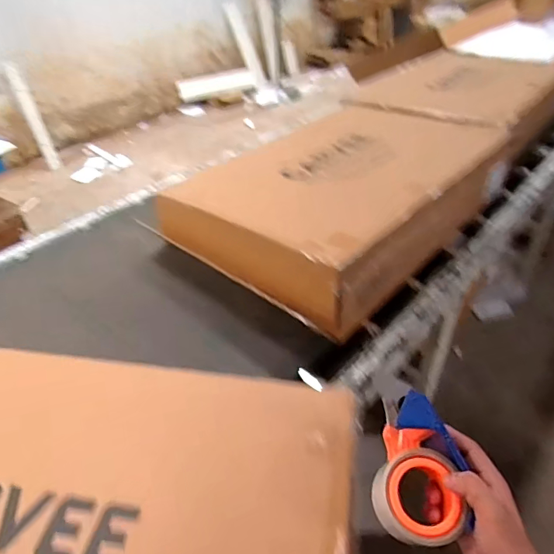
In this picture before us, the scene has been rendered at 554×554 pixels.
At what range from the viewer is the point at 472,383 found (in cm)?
180.2

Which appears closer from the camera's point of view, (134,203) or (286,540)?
(286,540)

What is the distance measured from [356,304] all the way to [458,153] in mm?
599

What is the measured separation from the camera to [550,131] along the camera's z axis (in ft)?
5.810

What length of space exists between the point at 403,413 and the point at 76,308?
900 mm

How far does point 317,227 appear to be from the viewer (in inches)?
39.38

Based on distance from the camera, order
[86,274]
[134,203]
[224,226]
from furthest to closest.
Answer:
[134,203], [86,274], [224,226]

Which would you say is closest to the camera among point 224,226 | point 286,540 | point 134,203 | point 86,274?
point 286,540

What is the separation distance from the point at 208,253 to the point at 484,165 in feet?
2.535

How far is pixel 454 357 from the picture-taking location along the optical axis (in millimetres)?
1872

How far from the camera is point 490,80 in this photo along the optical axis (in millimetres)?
1711

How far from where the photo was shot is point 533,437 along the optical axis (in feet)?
5.464

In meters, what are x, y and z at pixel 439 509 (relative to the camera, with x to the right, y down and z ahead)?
(0.179, 0.256, 0.490)

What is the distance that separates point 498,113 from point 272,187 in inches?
33.80

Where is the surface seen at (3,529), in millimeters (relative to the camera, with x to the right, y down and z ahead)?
(-330, 304, 536)

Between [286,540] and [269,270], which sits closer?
[286,540]

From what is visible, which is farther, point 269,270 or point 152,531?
point 269,270

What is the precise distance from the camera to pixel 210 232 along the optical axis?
3.542 feet

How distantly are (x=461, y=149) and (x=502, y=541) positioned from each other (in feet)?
3.627

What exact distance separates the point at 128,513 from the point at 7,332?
0.702 metres

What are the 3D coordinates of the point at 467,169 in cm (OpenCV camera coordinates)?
(49.4, -28.0, 115.4)

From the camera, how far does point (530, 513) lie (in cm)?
154.7

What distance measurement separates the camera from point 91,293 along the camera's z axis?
114.5 cm
